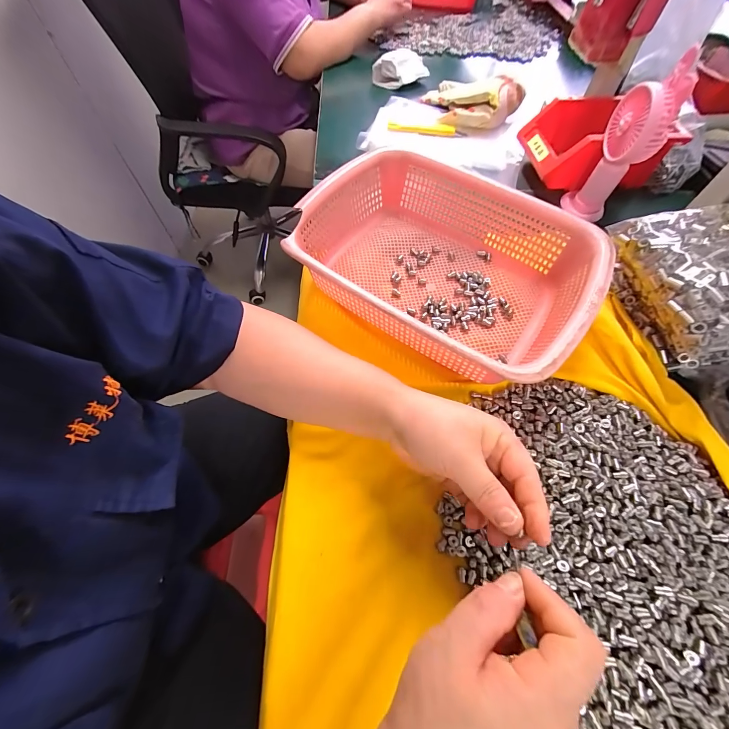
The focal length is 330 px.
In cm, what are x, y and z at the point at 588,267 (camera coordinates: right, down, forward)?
(22.1, -9.6, 32.5)

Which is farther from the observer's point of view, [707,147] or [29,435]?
[707,147]

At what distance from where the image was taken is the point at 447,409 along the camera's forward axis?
0.234 metres

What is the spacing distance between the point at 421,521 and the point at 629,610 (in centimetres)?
15.2

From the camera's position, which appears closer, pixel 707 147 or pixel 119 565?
pixel 119 565

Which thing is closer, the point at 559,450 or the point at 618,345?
the point at 559,450

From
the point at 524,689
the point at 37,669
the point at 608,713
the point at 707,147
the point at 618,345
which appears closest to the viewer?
the point at 524,689

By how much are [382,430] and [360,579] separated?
114 mm

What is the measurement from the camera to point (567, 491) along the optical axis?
275 mm

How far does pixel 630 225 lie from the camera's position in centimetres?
34.1

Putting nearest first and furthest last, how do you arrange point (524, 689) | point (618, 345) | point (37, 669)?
point (524, 689)
point (37, 669)
point (618, 345)

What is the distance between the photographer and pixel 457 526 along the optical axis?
0.271m

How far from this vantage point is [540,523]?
192 millimetres

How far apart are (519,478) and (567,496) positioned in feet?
0.342

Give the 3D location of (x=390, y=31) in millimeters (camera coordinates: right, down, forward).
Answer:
(63, -799, 790)

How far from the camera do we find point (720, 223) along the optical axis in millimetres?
312

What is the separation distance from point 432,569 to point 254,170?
42.64 inches

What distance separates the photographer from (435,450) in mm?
220

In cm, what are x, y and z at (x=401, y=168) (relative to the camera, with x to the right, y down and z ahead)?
(4.4, -23.7, 40.0)

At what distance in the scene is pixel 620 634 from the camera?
22.7 centimetres

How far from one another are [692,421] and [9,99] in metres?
1.646

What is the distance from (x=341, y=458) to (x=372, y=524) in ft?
0.196

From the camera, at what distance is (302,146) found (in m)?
0.984
